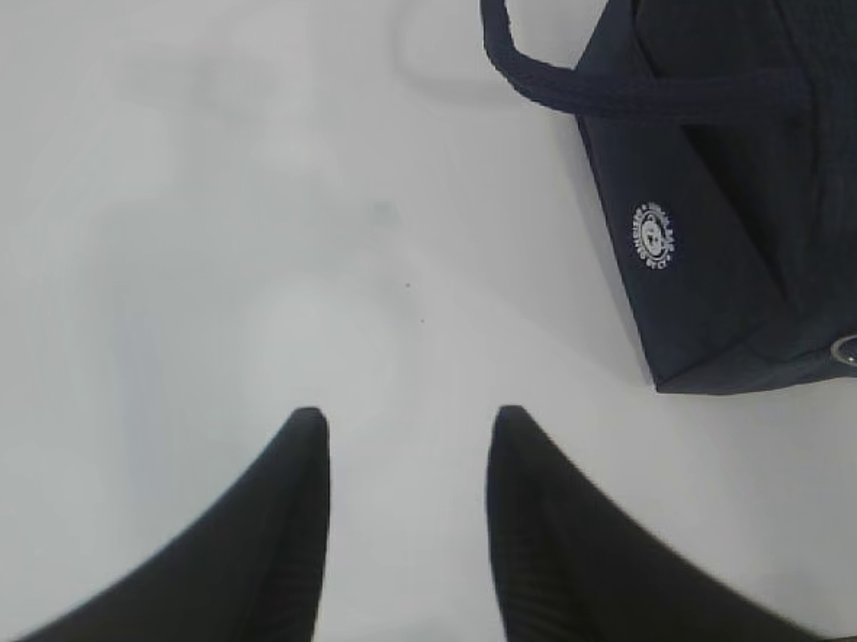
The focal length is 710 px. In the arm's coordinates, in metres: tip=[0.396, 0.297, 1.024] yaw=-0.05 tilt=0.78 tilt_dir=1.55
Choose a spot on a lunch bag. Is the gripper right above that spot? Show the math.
Lunch bag: pixel (713, 236)
Spot straight below the gripper: (414, 542)
Error right in the picture: about 0.131 m
Error up in the picture: about 0.121 m
Picture right, in the arm's axes = (cos(yaw), sin(yaw)) = (cos(-0.05), sin(-0.05)) = (0.999, -0.050)
Picture up, in the arm's axes = (-sin(yaw), cos(yaw)) = (0.050, 0.999)
Move = error right * picture right + error up * picture up = 0.131 * (0.999, -0.050) + 0.121 * (0.050, 0.999) = (0.137, 0.114) m
Target = tip + move = (0.396, 0.297) + (0.137, 0.114) = (0.533, 0.411) m
Distance to move = sqrt(0.137^2 + 0.114^2) = 0.178 m
Lined up (within 0.02 m)? 0.178 >= 0.02, so no
